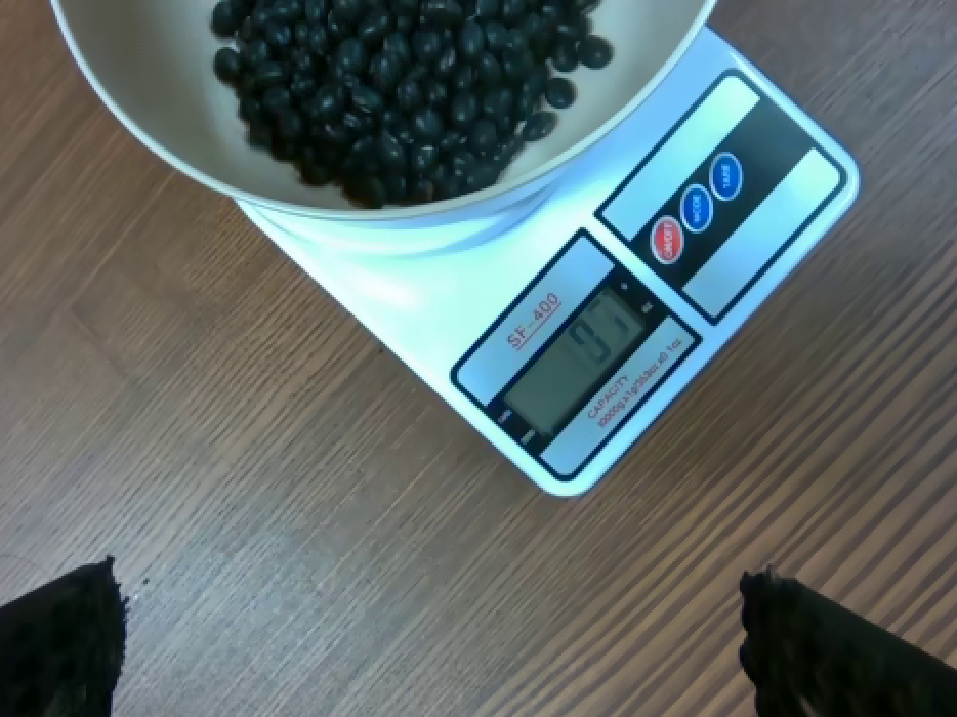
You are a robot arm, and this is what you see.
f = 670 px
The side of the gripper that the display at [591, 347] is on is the right.
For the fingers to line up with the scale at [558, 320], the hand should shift 4 cm right.
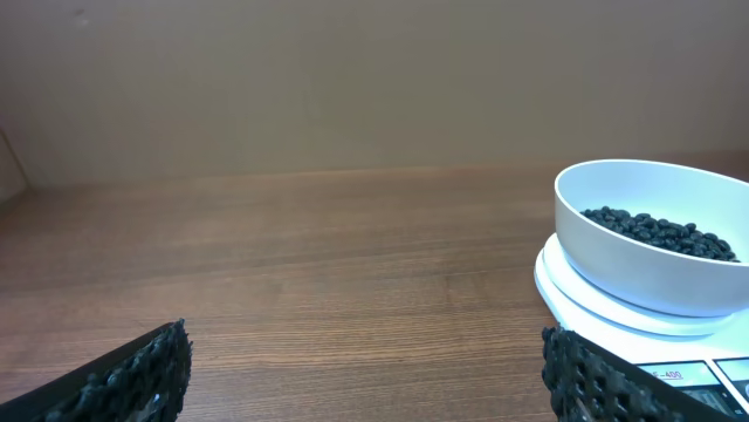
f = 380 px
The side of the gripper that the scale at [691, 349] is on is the right.
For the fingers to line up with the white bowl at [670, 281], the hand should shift 19 cm right.
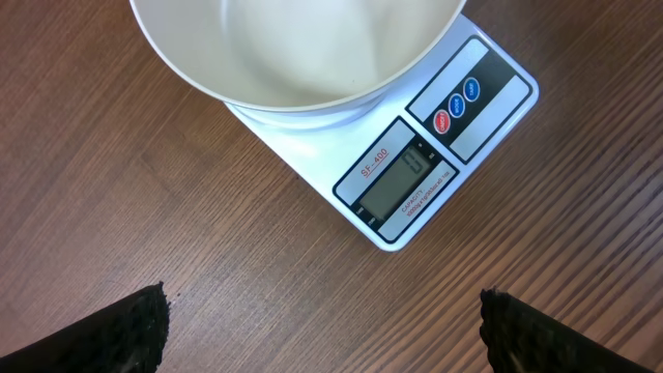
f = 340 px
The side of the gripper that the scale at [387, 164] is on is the right.
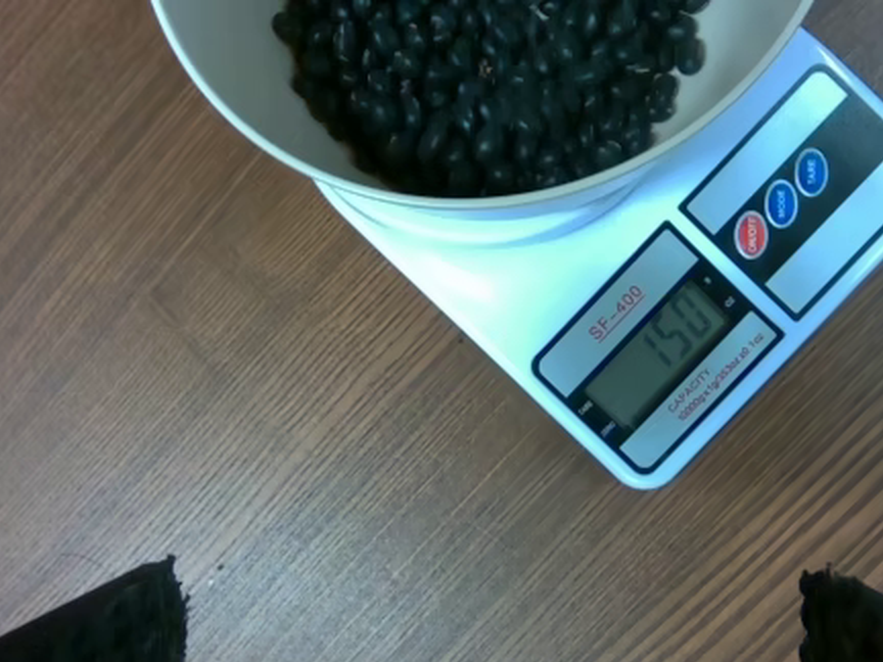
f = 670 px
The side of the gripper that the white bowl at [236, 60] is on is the left.
